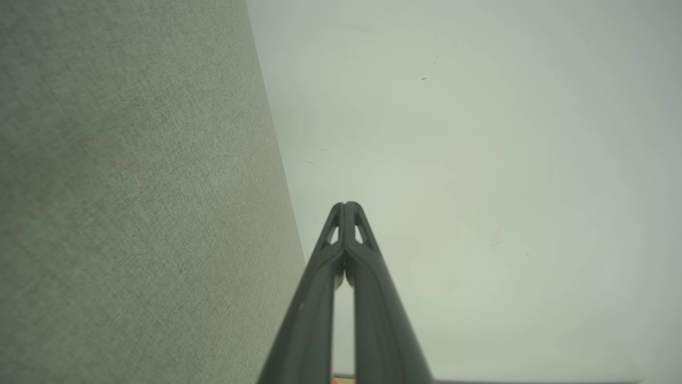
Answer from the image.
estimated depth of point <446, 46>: 38 cm
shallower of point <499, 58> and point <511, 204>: Point <499, 58>
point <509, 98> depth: 41 cm
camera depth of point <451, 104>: 41 cm
